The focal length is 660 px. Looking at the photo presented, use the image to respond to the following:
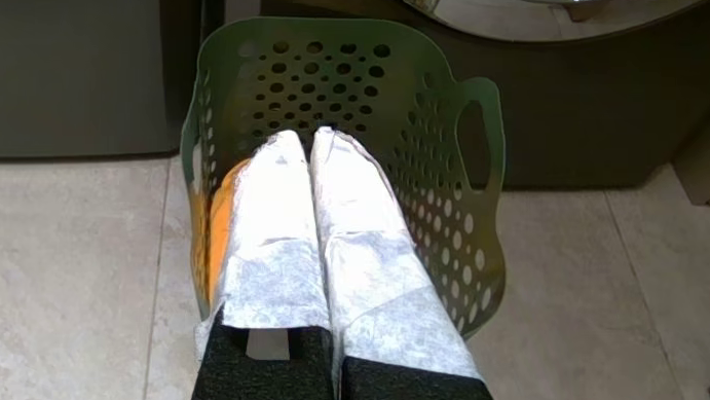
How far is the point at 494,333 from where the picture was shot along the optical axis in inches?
36.26

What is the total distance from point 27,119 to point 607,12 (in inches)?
28.75

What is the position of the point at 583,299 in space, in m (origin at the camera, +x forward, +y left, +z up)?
(0.980, -0.307, -0.137)

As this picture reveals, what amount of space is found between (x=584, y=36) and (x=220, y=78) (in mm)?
414

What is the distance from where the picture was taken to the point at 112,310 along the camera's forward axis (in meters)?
0.819

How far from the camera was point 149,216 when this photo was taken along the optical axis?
913mm

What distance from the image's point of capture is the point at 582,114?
0.933 metres

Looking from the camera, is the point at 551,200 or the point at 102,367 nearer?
the point at 102,367

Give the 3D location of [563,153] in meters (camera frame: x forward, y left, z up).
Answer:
(1.003, -0.290, 0.068)

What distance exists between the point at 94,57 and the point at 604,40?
617mm

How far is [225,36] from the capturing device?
0.713 metres

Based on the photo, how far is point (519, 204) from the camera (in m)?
1.063

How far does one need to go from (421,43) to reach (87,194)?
1.683ft

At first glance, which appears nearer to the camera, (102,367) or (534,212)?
(102,367)

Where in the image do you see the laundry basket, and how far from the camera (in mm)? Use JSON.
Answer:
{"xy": [415, 103], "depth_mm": 807}

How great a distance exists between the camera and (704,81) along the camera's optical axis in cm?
91.6

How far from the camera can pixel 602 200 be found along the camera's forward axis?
110.1 centimetres
